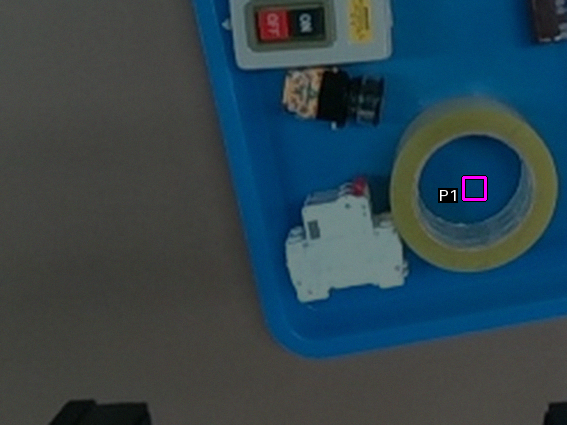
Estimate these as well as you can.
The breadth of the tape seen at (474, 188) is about 4.3 inches.
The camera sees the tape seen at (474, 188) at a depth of 25.0 inches.
